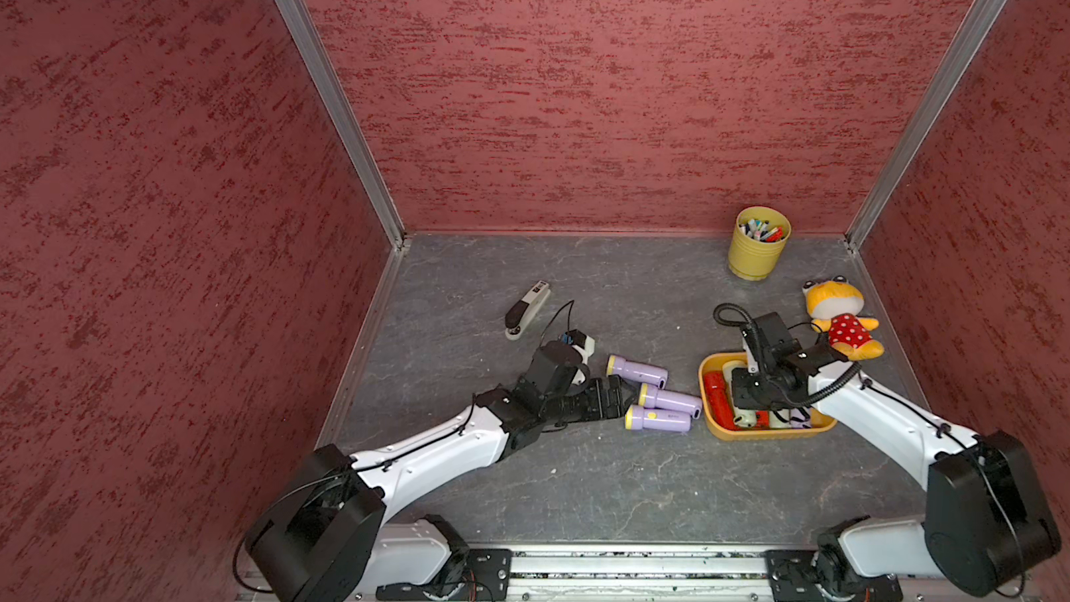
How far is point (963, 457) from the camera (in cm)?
46.0
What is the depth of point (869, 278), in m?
1.221
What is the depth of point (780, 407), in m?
0.794
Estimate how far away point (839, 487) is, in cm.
85.1
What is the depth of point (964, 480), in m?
0.426
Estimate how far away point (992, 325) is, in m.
0.838
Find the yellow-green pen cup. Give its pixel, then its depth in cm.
(759, 237), 105.6 cm
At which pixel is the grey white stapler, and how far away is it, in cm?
(536, 297), 105.9 cm
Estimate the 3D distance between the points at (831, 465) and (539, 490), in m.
0.530
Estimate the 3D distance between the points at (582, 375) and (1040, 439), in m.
0.723
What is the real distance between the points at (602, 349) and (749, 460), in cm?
35.6
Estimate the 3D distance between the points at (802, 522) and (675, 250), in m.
0.645
